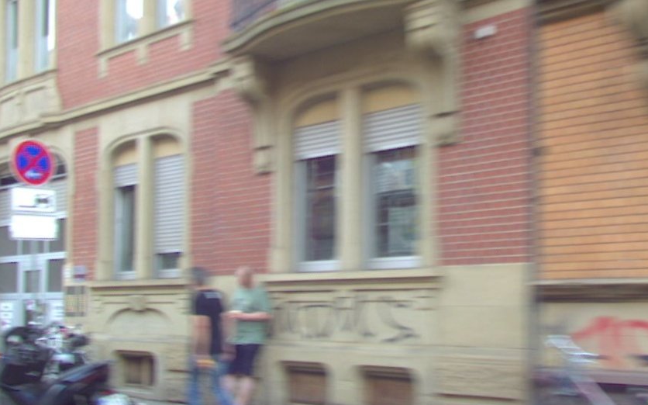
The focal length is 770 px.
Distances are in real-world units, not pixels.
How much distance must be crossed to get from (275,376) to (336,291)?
4.44 ft

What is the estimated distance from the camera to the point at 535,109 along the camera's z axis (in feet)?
24.8

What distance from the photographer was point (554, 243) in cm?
720

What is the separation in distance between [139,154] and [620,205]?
24.0ft

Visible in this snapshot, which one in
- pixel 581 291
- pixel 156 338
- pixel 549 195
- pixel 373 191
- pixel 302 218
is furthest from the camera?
pixel 156 338

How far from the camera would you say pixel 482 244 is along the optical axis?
770 centimetres

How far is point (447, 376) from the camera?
7.59 metres

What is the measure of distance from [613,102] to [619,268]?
1.44 metres

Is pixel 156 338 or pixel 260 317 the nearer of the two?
pixel 260 317

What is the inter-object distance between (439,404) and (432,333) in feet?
2.35

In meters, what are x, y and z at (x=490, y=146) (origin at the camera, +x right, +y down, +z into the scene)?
(1.65, -0.53, 7.75)

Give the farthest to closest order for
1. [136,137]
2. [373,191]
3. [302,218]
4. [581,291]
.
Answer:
[136,137]
[302,218]
[373,191]
[581,291]

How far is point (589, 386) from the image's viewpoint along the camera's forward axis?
6330 millimetres

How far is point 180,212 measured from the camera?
37.3 ft

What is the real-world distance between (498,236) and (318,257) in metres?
2.85

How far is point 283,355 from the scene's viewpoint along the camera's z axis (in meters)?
9.15

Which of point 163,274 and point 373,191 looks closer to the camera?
point 373,191

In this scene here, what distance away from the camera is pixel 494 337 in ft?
24.4

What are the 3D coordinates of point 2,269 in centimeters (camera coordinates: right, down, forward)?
(-631, 129, 1524)

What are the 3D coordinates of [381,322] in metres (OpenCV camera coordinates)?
(0.64, 1.27, 8.35)

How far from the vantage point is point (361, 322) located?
856 cm

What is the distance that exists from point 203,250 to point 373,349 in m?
3.29

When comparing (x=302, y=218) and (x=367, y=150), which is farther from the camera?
(x=302, y=218)
